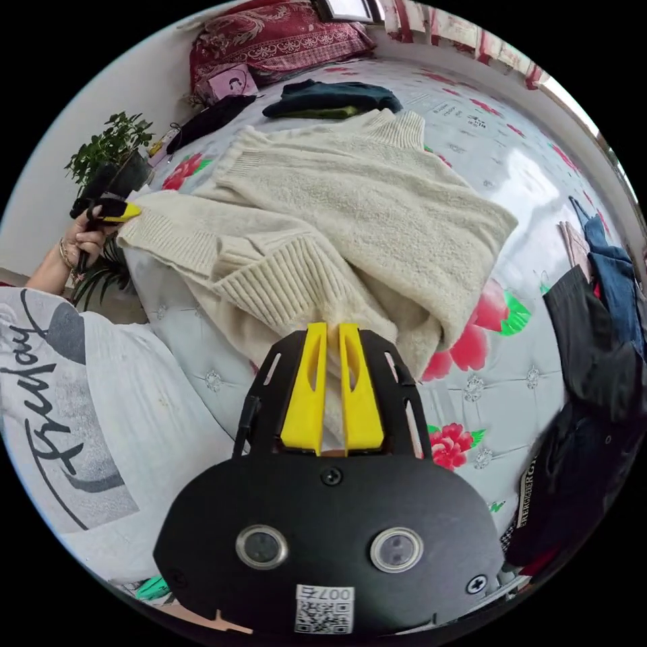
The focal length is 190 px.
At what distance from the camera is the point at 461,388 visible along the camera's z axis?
0.183m

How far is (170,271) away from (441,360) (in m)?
0.470

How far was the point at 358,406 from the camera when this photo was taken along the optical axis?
70 mm

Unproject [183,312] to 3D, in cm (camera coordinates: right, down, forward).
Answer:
(-24.0, -3.2, 26.5)

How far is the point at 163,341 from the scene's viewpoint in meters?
0.263

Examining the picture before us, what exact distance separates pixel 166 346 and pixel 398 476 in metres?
0.370

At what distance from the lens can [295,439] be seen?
2.36 inches

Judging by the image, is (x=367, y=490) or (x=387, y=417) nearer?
(x=367, y=490)

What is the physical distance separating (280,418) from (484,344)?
0.241m

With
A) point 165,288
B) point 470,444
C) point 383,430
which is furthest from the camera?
point 165,288

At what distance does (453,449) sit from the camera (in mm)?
176

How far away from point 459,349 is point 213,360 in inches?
12.75

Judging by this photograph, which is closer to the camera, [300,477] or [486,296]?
[300,477]

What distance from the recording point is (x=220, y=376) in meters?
0.237

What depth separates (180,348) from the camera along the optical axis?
0.840 feet

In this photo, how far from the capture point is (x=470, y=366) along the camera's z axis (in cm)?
18.4

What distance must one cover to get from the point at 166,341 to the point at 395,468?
371 millimetres

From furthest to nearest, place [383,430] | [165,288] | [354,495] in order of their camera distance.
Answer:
1. [165,288]
2. [383,430]
3. [354,495]

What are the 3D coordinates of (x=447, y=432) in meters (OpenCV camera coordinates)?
(0.145, 0.121, 0.181)

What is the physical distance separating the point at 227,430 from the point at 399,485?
267 mm

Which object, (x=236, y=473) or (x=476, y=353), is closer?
(x=236, y=473)

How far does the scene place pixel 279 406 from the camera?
71 mm

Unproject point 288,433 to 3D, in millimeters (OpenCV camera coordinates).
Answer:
(-14, 37, 62)
